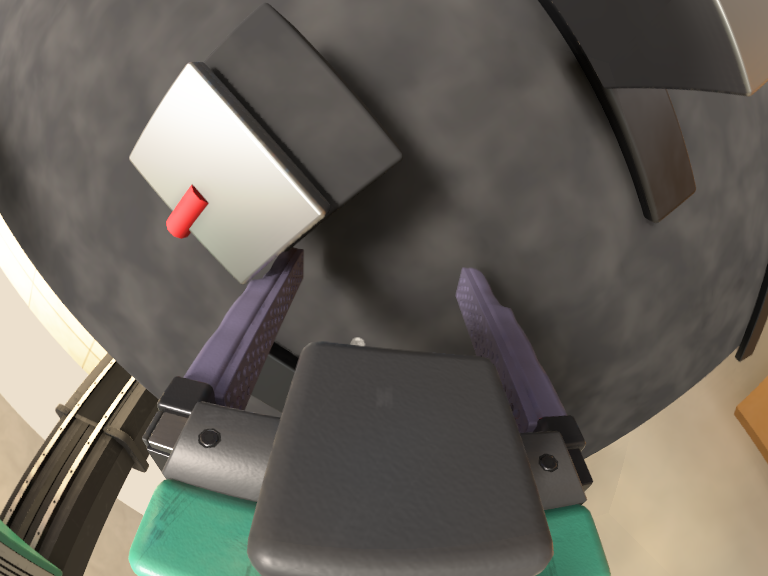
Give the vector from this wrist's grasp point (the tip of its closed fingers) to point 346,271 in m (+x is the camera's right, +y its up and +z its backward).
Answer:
(-0.021, 0.002, -0.029)

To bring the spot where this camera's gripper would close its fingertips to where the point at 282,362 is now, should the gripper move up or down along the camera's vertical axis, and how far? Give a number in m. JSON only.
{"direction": "down", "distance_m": 0.059}

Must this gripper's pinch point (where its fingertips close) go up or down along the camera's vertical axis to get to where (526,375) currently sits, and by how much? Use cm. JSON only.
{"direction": "down", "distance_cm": 3.5}

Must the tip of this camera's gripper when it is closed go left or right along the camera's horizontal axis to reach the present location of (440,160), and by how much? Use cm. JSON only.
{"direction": "right", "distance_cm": 3.1}

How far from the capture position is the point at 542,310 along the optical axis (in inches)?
8.26

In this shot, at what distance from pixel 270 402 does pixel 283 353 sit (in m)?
0.05

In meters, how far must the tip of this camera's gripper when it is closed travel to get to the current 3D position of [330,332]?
0.07

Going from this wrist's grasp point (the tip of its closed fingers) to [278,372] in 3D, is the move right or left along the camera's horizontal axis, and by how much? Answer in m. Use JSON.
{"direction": "left", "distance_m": 0.073}

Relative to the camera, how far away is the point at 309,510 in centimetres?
2.6

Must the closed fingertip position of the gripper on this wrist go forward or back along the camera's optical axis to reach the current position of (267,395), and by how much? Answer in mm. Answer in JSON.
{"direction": "forward", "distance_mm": 63}

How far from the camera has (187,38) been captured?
12.7 cm

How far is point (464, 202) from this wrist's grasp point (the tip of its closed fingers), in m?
0.06

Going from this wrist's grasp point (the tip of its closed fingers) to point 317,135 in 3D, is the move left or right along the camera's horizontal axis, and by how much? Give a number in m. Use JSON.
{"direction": "left", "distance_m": 0.022}

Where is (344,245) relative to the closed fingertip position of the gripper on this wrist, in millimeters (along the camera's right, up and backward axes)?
(-22, 17, -21)

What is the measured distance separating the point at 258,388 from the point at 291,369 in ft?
0.12

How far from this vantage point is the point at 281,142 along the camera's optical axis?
106 mm

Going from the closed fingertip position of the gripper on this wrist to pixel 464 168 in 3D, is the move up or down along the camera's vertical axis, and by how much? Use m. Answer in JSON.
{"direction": "up", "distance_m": 0.056}

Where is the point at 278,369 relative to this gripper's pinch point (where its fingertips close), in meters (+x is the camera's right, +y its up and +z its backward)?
(-0.072, -0.064, -0.049)

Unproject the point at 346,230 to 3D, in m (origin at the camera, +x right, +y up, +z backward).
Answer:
(-0.021, 0.032, -0.185)

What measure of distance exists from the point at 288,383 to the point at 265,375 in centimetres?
1.7
